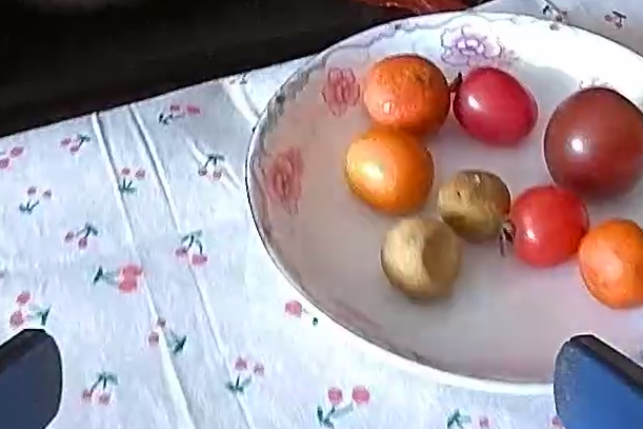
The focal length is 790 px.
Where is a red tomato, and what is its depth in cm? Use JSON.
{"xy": [549, 218], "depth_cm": 25.4}
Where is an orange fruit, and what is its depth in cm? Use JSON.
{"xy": [392, 171], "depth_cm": 27.6}
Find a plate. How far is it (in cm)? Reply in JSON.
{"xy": [502, 328], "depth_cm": 24.9}
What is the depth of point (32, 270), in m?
0.28
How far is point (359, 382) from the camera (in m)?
0.25
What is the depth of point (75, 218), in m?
0.30
